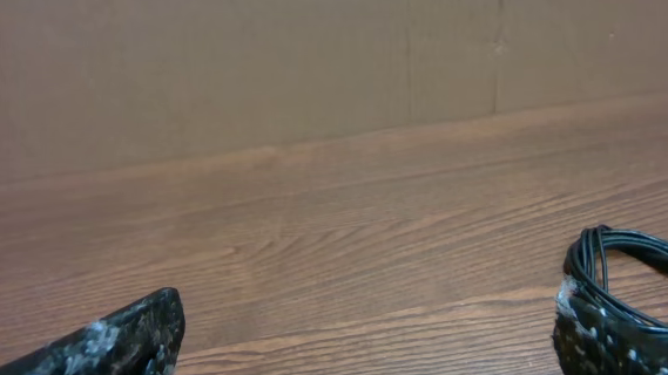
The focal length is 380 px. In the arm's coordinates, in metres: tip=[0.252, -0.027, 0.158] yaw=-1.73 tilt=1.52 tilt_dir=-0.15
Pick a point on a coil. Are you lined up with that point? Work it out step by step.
Coil: at (667, 283)
Going straight down, the gripper lands: below the picture
Error right in the picture: about 0.224 m
Error up in the picture: about 0.161 m
Picture right, in the arm's axes = (cos(yaw), sin(yaw)) = (cos(-1.73), sin(-1.73)) = (-0.159, -0.987)
Picture up, in the arm's axes = (-sin(yaw), cos(yaw)) = (0.987, -0.159)
Move = error right * picture right + error up * picture up = 0.224 * (-0.159, -0.987) + 0.161 * (0.987, -0.159) = (0.123, -0.247) m
Goal = tip + move = (0.252, -0.027) + (0.123, -0.247) = (0.375, -0.274) m
Distance to move = sqrt(0.123^2 + (-0.247)^2) = 0.276 m
Lined up (within 0.02 m)? 0.276 >= 0.02, so no
